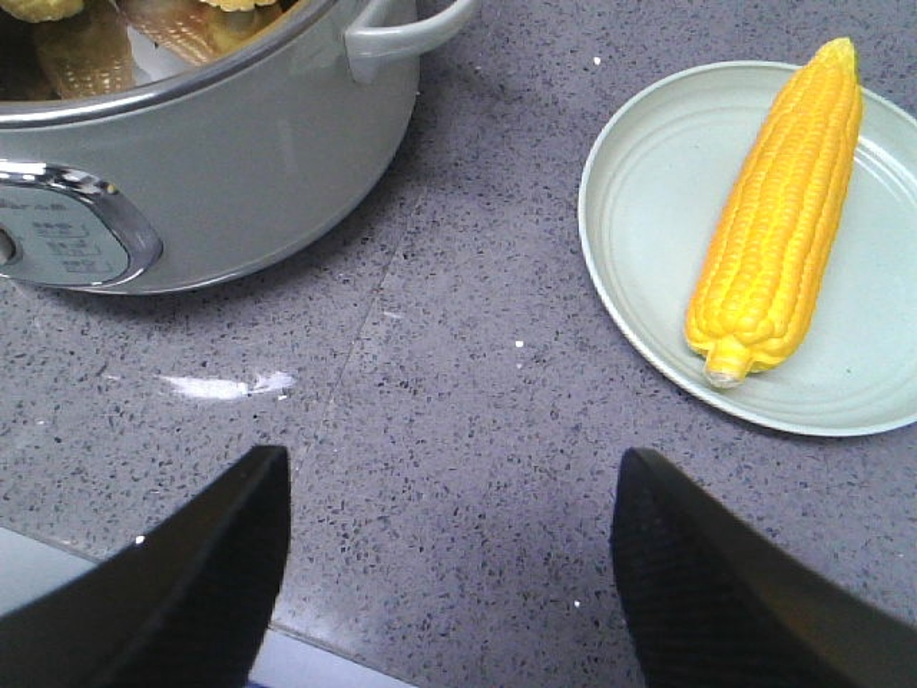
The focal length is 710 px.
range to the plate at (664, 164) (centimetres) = 36.7
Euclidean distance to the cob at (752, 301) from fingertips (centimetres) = 21.4
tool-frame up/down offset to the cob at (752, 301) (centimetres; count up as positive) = -2.6
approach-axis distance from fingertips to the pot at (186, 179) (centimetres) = 14.9
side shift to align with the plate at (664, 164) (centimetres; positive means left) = -10.9
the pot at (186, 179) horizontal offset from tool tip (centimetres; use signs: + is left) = 9.3
